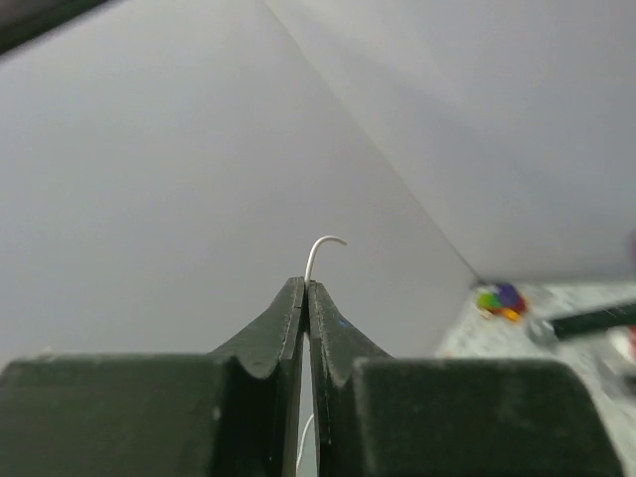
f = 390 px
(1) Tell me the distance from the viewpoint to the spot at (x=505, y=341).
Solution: Roughly 79.5 cm.
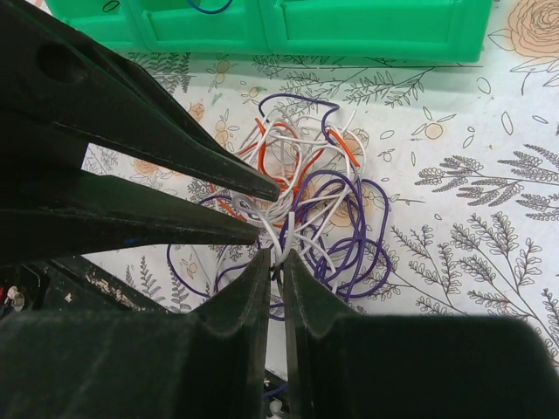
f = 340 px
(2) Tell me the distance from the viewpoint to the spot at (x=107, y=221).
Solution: Roughly 9.7 cm.
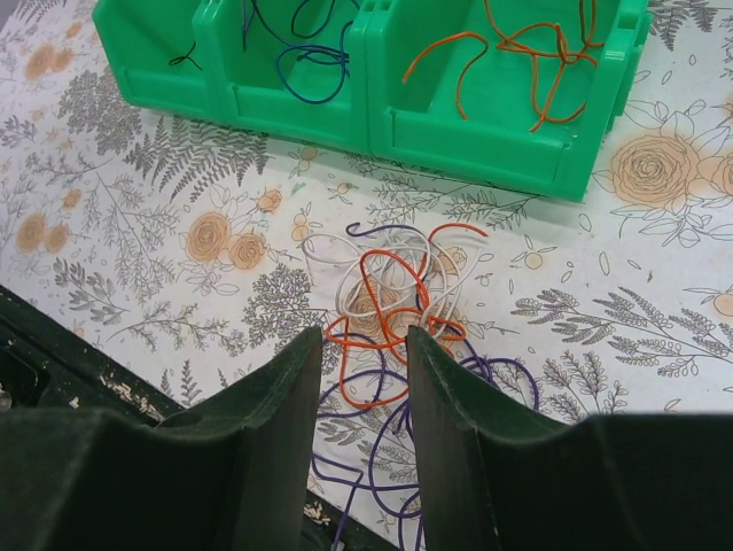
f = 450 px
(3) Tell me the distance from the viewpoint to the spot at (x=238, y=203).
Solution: Roughly 33.6 cm.
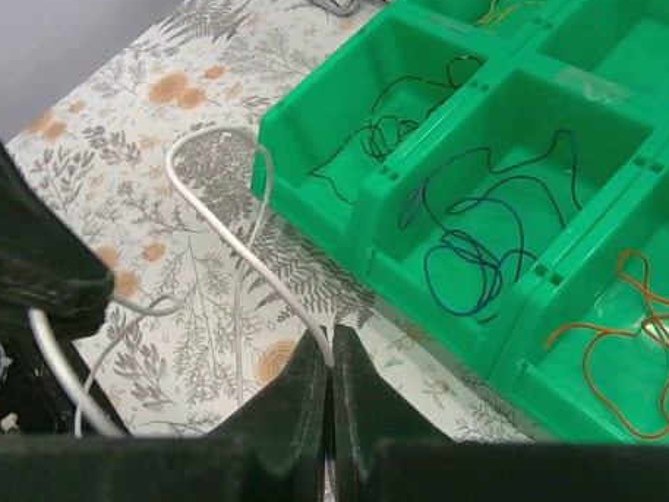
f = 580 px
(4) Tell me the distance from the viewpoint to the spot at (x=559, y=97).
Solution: Roughly 37.4 cm.
